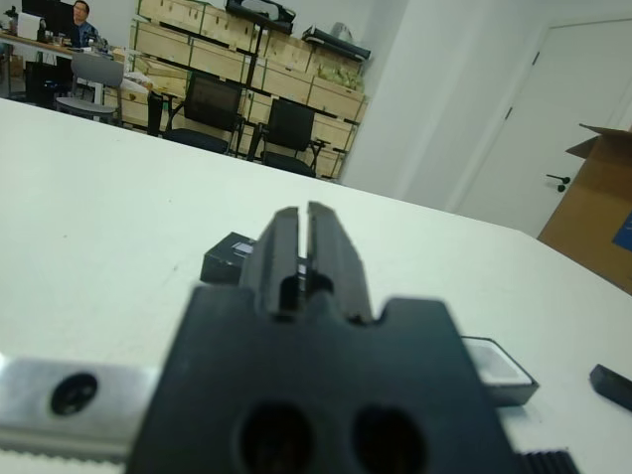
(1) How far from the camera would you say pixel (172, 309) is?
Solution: 0.20 m
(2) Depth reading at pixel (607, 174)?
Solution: 1.08 m
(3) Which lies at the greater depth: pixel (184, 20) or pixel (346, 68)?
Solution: Pixel (346, 68)
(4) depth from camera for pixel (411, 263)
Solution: 0.41 m
